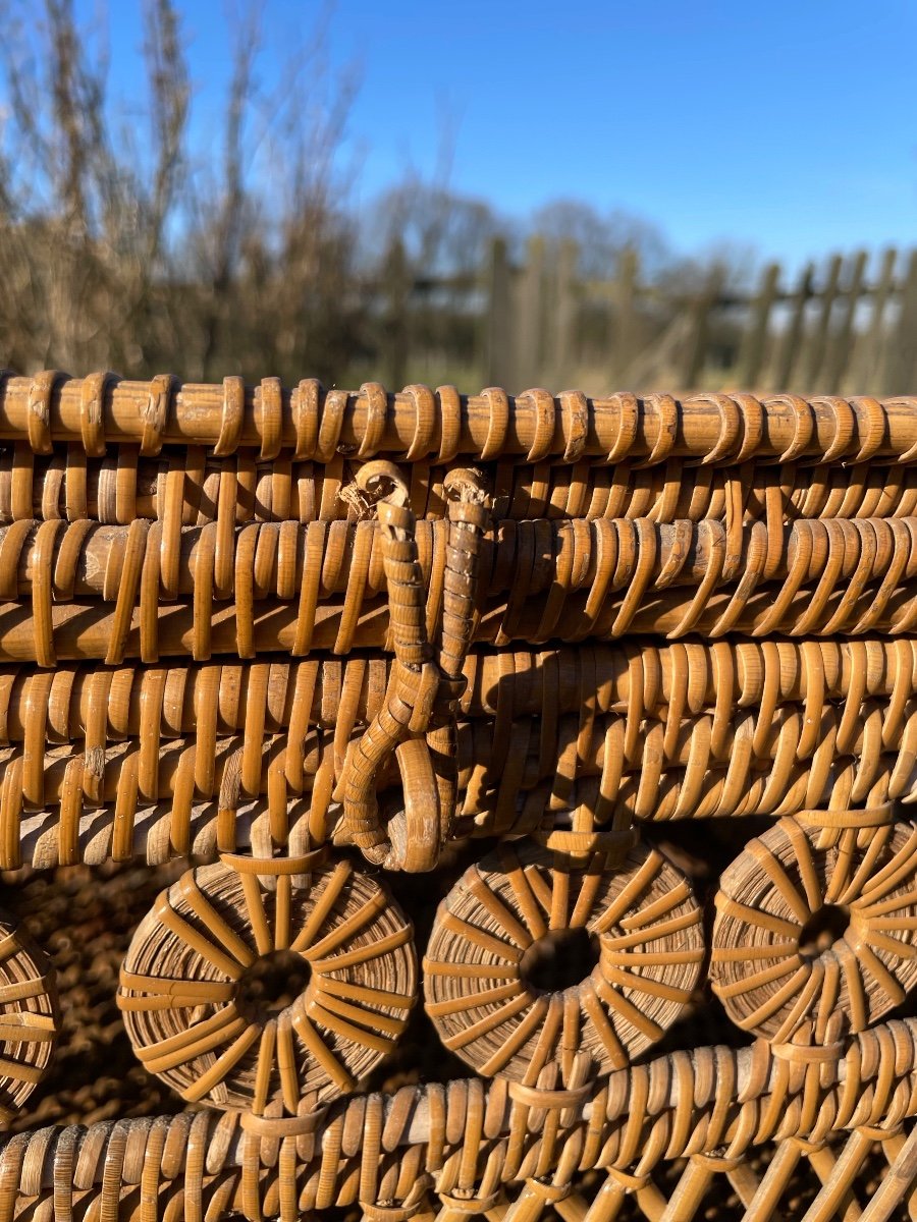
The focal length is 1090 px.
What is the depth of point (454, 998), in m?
0.305
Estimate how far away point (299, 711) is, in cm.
26.8
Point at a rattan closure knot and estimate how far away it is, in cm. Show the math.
Location: (416, 678)
Opposite edges: (397, 866), (452, 473)
Size in pixels = √((452 - 397)² + (866 - 473)²) = 397 px
Actual size ≈ 9.1 cm
Depth = focal length · actual size / size in pixels = 1090 · 9.1 / 397 = 25.0 cm
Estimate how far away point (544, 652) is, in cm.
28.5
